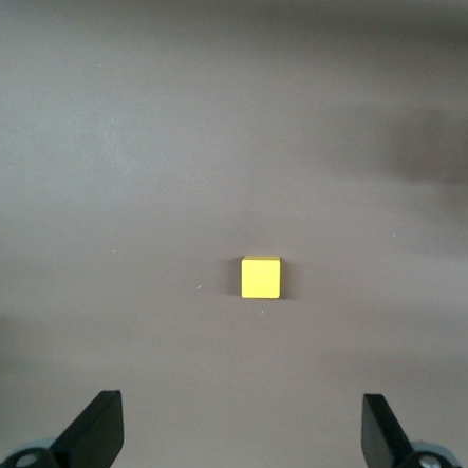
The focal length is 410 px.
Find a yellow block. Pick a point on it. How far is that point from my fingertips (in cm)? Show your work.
Where the fingertips would meet: at (246, 404), depth ≈ 16.4 cm
Yellow block: at (260, 269), depth ≈ 53.2 cm
Forward = object depth − fingertip depth = 53.2 − 16.4 = 36.8 cm
Right of the fingertips ≈ -0.6 cm
Down from the fingertips ≈ -4.1 cm
Straight-line distance = √(forward² + right² + down²) = √(36.8² + (-0.6)² + (-4.1)²) = 37.0 cm
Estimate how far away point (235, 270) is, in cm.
57.9
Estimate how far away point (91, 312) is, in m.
0.59
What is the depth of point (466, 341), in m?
0.58
